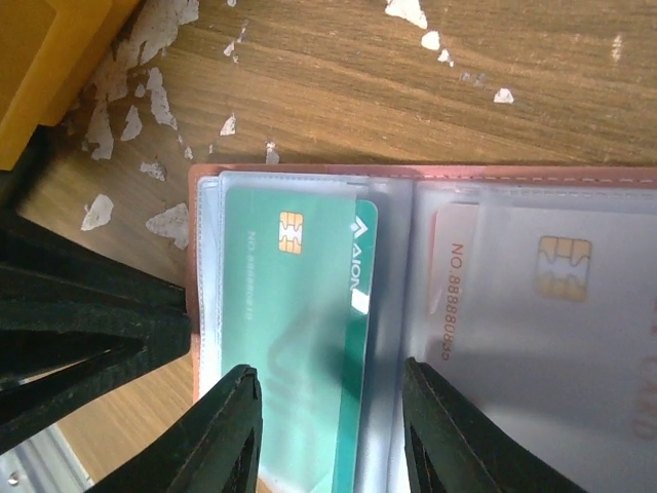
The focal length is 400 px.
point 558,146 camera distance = 3 in.
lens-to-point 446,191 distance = 3 in.
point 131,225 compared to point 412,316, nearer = Point 412,316.
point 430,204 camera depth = 4 in.
